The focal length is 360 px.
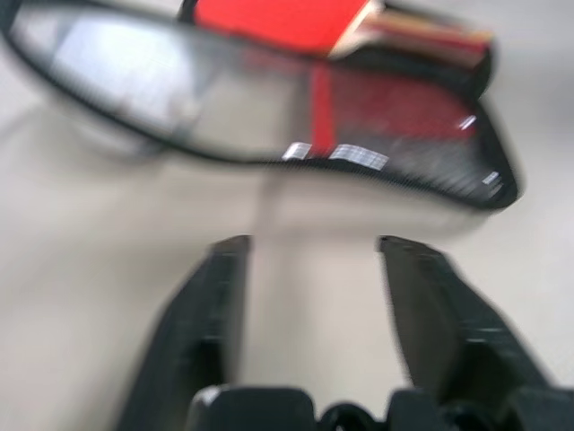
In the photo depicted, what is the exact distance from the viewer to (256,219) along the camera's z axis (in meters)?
0.168

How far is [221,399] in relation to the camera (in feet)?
0.184

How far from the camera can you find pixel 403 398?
6.1 centimetres

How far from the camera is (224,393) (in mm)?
57

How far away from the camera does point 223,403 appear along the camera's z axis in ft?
0.182

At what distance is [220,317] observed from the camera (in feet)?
0.218

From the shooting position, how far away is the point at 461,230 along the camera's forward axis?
178 millimetres

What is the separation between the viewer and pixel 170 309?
68mm

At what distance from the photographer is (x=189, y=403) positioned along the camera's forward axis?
67 millimetres
